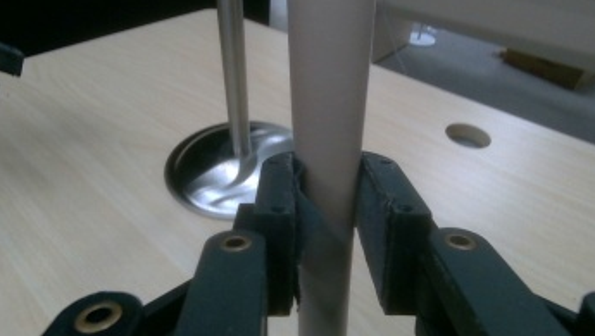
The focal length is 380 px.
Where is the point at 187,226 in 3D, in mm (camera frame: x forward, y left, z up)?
(309, 91, -48)

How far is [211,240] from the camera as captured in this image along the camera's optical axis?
0.070m

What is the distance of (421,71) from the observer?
1965 mm

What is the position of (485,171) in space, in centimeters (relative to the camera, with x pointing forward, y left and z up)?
(37.5, -18.7, -0.3)

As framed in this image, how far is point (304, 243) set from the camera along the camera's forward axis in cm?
9.8

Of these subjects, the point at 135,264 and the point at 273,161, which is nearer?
the point at 273,161

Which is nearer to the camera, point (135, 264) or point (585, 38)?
point (135, 264)

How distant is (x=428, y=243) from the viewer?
73mm

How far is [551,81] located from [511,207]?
1979 millimetres

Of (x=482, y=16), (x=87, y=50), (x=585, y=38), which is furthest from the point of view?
(x=482, y=16)

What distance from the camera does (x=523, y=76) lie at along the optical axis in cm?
194.7

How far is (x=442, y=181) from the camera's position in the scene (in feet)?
1.184

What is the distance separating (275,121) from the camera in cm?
43.0

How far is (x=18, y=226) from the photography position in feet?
0.991

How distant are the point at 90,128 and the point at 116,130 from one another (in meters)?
0.029

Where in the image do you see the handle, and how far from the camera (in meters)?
[333,81], 0.079 meters

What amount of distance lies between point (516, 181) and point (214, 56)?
430 mm

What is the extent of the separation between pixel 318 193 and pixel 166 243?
23.4cm
